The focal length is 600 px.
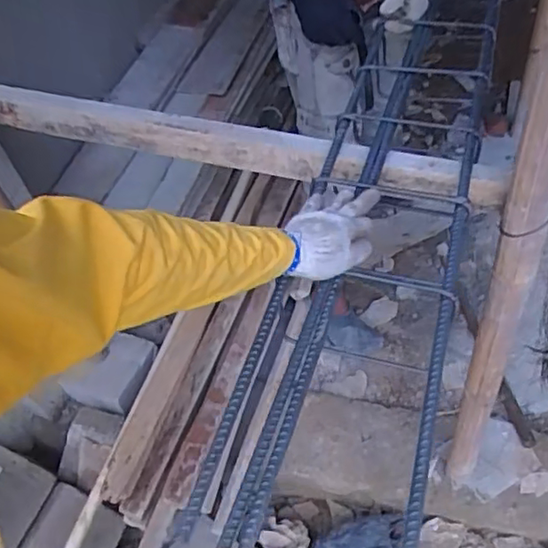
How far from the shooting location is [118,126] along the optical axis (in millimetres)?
1099

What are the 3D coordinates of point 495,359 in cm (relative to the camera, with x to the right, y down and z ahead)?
(40.9, 16.0, 108.5)

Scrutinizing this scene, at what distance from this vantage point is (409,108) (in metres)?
1.230

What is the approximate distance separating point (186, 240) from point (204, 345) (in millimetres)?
1330

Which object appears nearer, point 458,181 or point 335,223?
point 335,223

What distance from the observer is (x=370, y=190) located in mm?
818

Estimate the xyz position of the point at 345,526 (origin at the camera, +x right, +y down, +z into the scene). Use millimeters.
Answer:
(185, 657, 1496)

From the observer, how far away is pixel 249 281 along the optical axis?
0.641m

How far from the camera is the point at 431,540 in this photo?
4.892ft

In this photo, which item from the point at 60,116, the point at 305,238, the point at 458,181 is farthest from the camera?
the point at 60,116

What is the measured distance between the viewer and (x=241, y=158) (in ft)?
3.393

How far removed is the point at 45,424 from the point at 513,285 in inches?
57.02

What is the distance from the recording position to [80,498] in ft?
5.200

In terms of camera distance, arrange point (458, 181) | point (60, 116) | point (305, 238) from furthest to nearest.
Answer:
point (60, 116) → point (458, 181) → point (305, 238)

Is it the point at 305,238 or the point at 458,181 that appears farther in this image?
the point at 458,181

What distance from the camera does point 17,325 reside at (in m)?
0.370

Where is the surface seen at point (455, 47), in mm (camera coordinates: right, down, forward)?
(382, -470, 1294)

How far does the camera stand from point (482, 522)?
147.9 centimetres

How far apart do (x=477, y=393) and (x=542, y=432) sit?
1.832 ft

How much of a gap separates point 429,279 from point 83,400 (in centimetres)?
123.6

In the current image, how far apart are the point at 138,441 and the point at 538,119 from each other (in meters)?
1.212

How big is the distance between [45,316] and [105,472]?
4.127 ft
